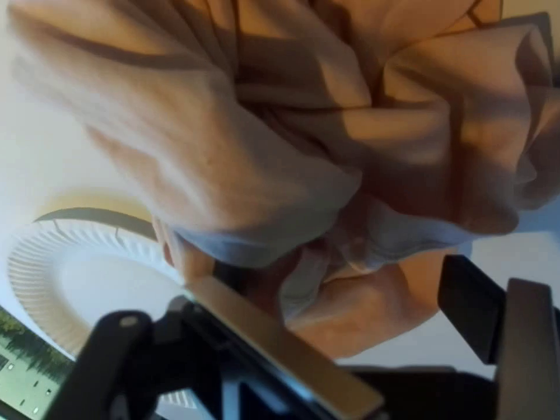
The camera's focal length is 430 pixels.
Now find how far the spot at (356, 200) is from the spot at (256, 167). (in millimeters)
60
How much farther from the viewer is the spot at (356, 200) than the spot at (256, 167)? (in millimeters)
47
please estimate depth for the spot at (548, 380)
(in millimeters)
83
Looking at this photo, what's the depth of the spot at (412, 79)? (in millimeters)
155
